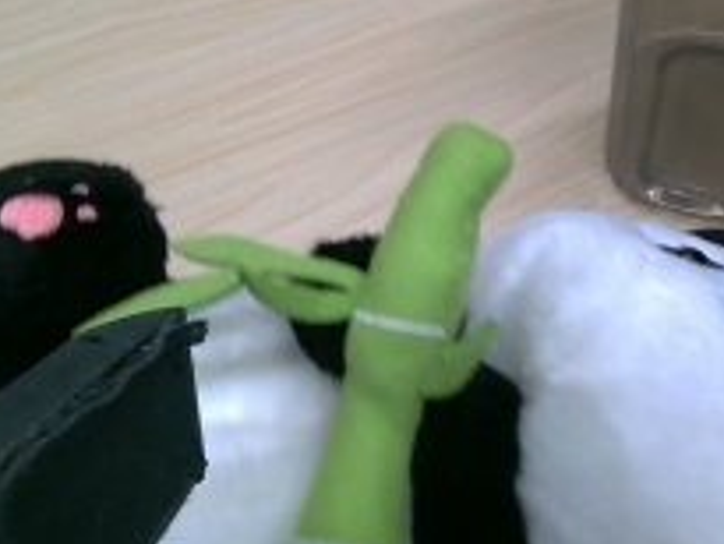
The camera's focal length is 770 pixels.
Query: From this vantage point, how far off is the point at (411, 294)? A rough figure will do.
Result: Looks like 13 centimetres.
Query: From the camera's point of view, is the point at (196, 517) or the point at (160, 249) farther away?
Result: The point at (160, 249), it's more distant.
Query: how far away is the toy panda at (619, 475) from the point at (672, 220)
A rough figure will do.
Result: ~19 centimetres
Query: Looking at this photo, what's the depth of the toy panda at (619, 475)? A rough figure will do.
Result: Maybe 13 centimetres.
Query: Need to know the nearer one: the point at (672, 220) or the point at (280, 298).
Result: The point at (280, 298) is in front.
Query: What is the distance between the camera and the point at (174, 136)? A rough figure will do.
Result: The point at (174, 136) sits about 35 centimetres away.
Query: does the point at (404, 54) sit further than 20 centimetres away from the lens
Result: yep
